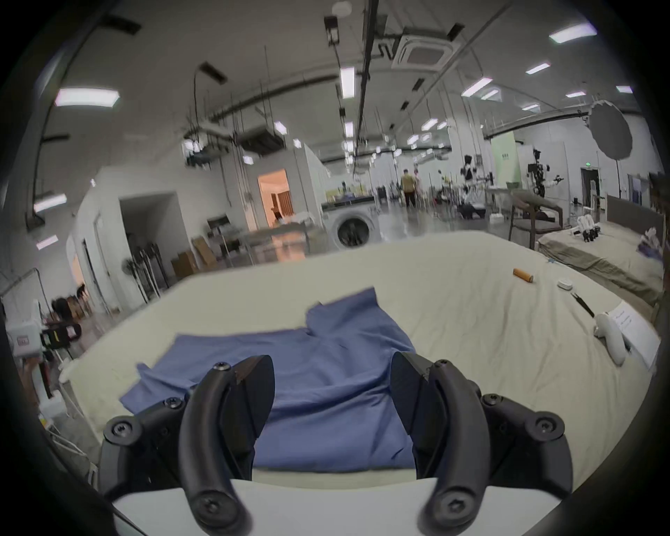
### What is the depth value of the point at (325, 328)? Reply in plain English.
Looks like 419 mm.

### Which one is less deep in the scene, the point at (265, 303) or the point at (235, 193)? Reply in plain English.
Going with the point at (265, 303).

### What is the depth value of the point at (298, 151)? Reply in plain English.
That's 6212 mm.

### Taking depth into account, what's the distance between the point at (298, 151) and the point at (284, 161)? Reply in plain English.
Estimated: 611 mm.

### For this image, is the point at (472, 373) less than 120 mm away from the camera? Yes or no?
no

### How far from the camera would you say the point at (284, 161) is? Reply in plain English.
I'd estimate 6320 mm.

### Guess how far the point at (471, 251) is from the lens. Reply in plain English.
Looks like 687 mm.

